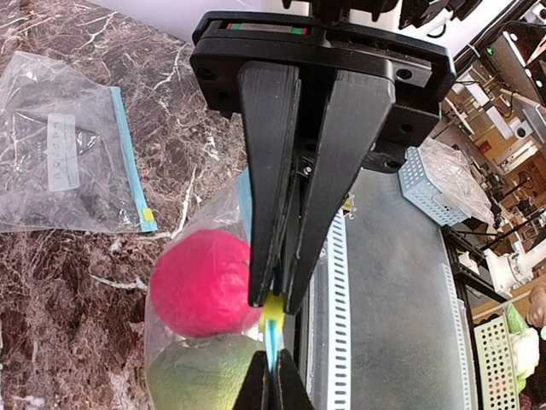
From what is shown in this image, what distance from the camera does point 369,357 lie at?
0.34 meters

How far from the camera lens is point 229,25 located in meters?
0.10

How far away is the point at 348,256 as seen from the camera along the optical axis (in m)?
0.42

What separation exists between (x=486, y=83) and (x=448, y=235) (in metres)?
4.49

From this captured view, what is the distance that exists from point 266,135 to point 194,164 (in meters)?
0.29

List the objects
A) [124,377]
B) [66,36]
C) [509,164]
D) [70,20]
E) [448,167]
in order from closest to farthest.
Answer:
[124,377] < [66,36] < [70,20] < [448,167] < [509,164]

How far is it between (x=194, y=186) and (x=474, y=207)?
25.78 inches

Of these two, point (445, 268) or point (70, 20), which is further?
point (445, 268)

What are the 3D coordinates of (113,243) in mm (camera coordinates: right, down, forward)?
(-145, 36, 251)

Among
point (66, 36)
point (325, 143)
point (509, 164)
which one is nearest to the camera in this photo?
point (325, 143)

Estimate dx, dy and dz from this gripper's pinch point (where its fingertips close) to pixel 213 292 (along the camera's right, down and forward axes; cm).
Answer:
(-3.0, -0.9, 5.4)

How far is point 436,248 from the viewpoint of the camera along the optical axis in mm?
605

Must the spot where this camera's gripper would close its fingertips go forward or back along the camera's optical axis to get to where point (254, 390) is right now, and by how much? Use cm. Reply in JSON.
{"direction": "back", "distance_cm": 2.6}

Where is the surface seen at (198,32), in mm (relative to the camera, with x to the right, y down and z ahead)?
(-25, -65, 95)

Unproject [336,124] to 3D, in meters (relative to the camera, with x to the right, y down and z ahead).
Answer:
(0.021, -0.024, 0.083)

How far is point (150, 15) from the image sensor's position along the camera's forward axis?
49.4 centimetres

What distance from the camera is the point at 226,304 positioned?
14.5cm

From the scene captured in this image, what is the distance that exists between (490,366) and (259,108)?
0.71 metres

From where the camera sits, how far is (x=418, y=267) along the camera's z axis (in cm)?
51.4

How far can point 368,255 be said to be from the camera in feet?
1.46

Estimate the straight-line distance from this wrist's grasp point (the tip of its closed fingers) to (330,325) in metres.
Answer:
0.27

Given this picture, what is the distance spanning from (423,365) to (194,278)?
43.3cm

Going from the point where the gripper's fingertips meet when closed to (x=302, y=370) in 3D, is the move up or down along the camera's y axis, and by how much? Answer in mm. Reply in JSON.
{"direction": "down", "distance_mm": 124}

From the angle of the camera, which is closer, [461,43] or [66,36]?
[66,36]

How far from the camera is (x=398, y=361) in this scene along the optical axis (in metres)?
0.36

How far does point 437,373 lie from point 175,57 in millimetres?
724

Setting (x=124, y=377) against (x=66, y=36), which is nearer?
(x=124, y=377)
